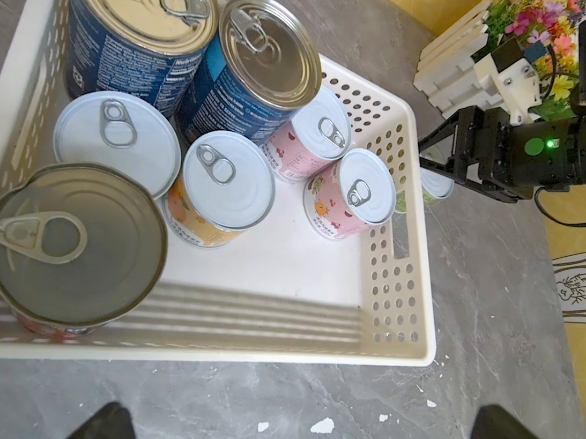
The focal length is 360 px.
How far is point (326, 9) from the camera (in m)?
0.499
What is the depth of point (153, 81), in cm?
23.8
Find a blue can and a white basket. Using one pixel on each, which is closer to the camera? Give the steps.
Blue can: at (256, 81), depth: about 25.0 cm
White basket: at (288, 296), depth: about 34.8 cm
Compare the depths: 25.0 < 34.8
Closer: blue can
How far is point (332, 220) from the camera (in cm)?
36.7
